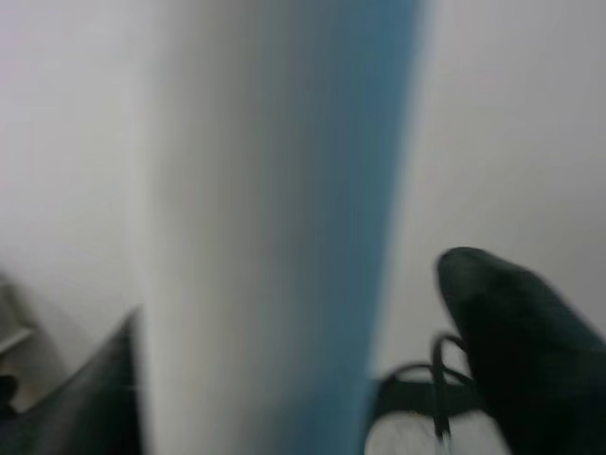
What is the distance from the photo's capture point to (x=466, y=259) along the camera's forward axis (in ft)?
0.301

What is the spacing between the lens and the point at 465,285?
0.280ft

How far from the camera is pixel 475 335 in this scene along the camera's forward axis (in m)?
0.081

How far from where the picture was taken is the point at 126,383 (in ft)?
0.235

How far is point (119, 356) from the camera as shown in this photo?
7.6cm

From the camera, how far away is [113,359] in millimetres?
75

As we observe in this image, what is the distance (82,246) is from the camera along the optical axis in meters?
0.777

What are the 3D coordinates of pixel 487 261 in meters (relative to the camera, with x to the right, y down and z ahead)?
(0.042, 0.008, 0.086)

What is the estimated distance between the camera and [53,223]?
2.587 ft

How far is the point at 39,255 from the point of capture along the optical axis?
813mm

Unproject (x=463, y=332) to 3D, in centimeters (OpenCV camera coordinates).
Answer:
(3.6, 2.4, 8.6)

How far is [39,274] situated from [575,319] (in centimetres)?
96.8

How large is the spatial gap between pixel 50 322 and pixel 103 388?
940mm

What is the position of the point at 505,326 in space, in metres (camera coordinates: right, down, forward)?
(0.039, 0.019, 0.073)

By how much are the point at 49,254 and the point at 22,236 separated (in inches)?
2.95
